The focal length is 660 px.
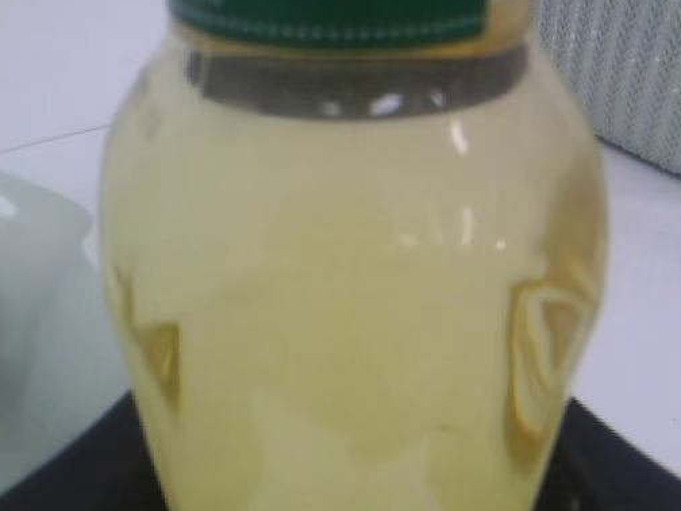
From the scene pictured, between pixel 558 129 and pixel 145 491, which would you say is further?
pixel 558 129

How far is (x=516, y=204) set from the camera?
30.4 centimetres

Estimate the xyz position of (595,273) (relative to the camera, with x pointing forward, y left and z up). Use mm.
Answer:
(270, -102, -7)

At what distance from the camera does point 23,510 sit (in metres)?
0.072

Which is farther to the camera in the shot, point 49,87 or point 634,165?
point 49,87

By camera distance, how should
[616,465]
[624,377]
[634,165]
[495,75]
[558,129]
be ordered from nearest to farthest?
[616,465], [624,377], [634,165], [558,129], [495,75]

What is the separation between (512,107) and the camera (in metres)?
0.361

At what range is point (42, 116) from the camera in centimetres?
34.5

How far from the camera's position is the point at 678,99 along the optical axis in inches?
11.55

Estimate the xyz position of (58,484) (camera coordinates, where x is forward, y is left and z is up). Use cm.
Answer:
(7.8, 3.2, -2.6)

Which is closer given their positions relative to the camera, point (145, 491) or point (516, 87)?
point (145, 491)

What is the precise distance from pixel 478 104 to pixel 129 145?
0.187m

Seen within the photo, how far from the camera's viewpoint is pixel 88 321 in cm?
23.7

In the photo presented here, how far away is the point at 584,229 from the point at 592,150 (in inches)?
2.47

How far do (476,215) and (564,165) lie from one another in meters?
0.061

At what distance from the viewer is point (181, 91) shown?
1.224 feet

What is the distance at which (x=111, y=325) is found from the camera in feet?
0.776

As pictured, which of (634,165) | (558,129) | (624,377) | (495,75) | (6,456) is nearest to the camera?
(6,456)

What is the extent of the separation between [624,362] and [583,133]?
158 mm

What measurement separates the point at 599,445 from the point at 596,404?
136 millimetres

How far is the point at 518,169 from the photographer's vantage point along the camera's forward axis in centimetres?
32.3

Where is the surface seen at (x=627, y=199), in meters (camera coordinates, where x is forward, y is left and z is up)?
(0.299, -0.128, 0.025)

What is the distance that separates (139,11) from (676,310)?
38.9 centimetres
